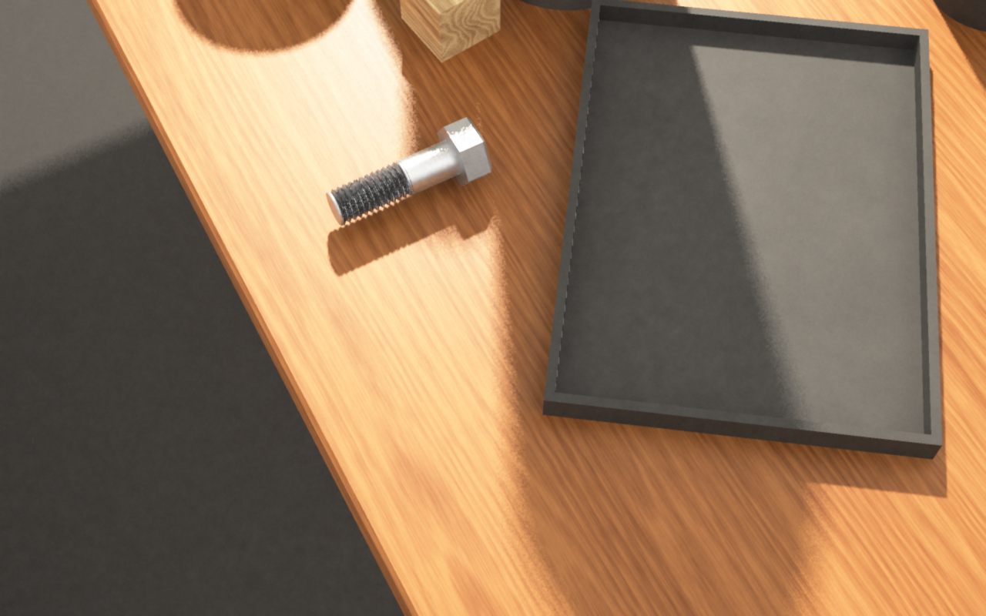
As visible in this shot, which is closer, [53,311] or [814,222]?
[814,222]

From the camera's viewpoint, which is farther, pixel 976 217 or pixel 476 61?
pixel 476 61

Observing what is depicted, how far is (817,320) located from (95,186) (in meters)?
1.123

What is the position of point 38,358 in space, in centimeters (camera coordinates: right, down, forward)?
(-46.0, 5.1, 142.3)

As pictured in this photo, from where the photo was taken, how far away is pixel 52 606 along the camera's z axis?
1.296 meters

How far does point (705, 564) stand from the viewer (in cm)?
51.6

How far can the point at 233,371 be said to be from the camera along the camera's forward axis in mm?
1415

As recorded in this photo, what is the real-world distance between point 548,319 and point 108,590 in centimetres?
86.6

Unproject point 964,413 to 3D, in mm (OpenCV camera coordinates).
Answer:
(183, 41, 546)

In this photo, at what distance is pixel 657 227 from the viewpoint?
58.5cm

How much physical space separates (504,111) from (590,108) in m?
0.037

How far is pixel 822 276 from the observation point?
573 millimetres

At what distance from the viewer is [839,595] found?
510 mm

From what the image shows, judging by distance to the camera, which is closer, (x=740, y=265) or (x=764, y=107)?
(x=740, y=265)

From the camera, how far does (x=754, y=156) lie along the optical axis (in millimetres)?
603

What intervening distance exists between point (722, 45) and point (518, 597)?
27.1 centimetres

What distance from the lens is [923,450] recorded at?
1.740ft
